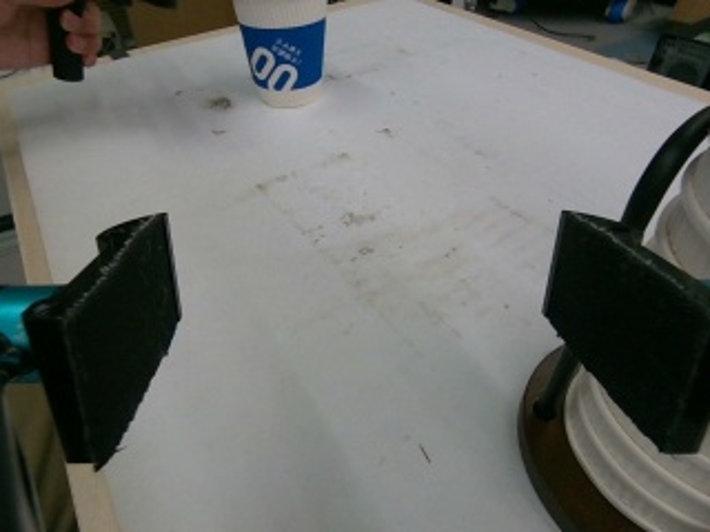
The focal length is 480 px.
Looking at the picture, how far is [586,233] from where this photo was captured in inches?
3.76

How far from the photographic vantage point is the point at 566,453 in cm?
18.4

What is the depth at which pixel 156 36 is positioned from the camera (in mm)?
1789

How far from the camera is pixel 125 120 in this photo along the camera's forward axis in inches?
16.07

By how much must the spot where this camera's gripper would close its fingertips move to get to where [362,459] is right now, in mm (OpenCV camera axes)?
(1, 71, 80)

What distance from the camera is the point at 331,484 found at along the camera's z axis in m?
0.185

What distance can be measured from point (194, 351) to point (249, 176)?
0.154 meters

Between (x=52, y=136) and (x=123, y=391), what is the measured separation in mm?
403

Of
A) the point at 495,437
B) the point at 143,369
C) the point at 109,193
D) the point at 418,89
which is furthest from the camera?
the point at 418,89

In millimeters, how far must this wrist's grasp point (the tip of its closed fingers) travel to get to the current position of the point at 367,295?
145

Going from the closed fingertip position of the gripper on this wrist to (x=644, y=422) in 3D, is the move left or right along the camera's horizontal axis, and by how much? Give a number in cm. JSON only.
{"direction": "right", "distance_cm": 4.6}

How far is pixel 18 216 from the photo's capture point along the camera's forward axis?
31.3 cm

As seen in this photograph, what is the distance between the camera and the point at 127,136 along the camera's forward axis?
0.388 meters

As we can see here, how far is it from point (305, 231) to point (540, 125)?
223mm

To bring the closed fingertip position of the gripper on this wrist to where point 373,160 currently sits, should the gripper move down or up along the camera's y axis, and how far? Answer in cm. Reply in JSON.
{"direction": "up", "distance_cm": 8.4}

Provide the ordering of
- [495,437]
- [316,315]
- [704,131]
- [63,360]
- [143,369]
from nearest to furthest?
1. [63,360]
2. [143,369]
3. [704,131]
4. [495,437]
5. [316,315]

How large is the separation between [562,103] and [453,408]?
32.2 centimetres

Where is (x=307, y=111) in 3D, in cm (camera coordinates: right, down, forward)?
(-4.2, -13.3, 41.4)

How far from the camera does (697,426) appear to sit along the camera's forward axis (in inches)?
2.97

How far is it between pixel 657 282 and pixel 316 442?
0.152 meters

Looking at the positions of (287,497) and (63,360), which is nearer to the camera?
(63,360)

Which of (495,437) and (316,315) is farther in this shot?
(316,315)

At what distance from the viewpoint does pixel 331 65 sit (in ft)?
1.611

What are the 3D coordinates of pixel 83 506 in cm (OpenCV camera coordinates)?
(-10.4, 9.2, 17.7)

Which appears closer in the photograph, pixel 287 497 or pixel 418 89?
pixel 287 497

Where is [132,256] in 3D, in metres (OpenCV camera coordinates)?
(-0.040, -0.002, 0.085)

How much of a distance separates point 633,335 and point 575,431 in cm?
11.4
